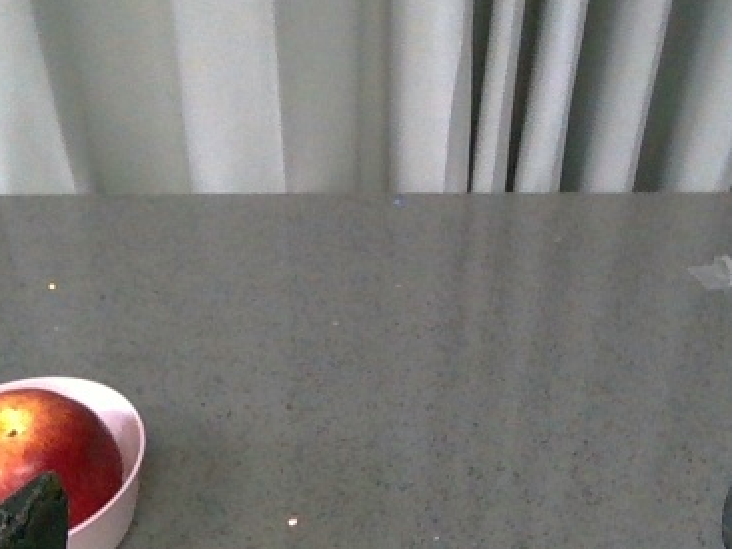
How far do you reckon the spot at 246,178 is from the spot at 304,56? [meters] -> 0.13 m
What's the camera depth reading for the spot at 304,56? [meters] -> 0.66 m
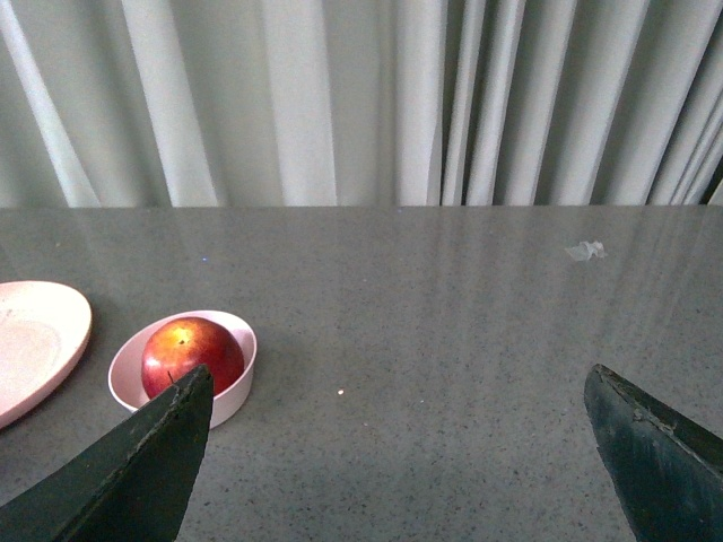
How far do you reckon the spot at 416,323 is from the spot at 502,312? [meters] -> 0.10 m
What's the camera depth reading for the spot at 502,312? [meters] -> 0.49 m
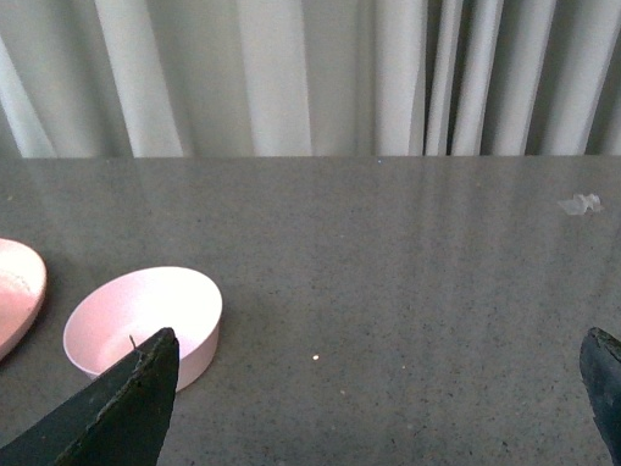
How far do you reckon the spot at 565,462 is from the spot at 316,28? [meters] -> 0.54 m
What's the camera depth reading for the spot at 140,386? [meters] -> 0.08 m
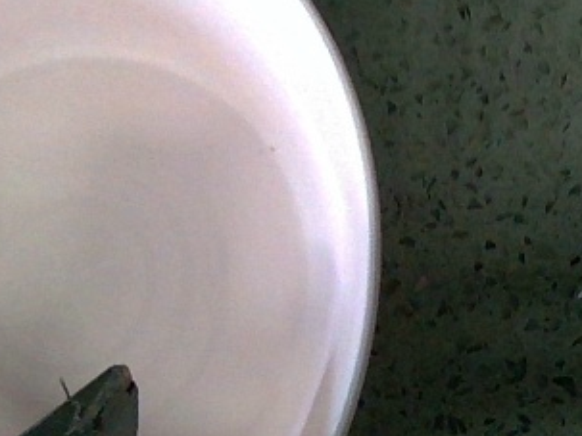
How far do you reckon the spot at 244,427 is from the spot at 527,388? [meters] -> 0.05 m
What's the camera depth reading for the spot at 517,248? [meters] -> 0.13 m
